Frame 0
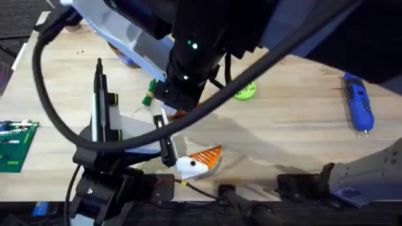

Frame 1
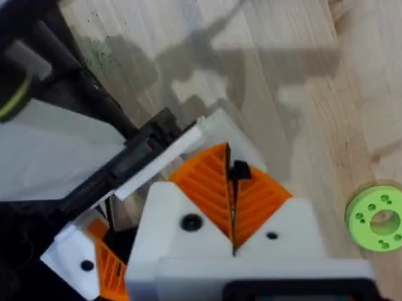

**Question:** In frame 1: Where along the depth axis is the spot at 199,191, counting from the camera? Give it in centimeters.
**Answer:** The camera is 16.7 centimetres from the spot at 199,191.

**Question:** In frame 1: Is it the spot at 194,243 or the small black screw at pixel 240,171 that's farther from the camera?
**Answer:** the small black screw at pixel 240,171

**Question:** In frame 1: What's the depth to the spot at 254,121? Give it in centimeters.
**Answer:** The depth is 37.5 centimetres.

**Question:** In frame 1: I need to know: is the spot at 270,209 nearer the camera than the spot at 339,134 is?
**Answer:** Yes

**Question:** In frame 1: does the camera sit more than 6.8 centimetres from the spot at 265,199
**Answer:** Yes

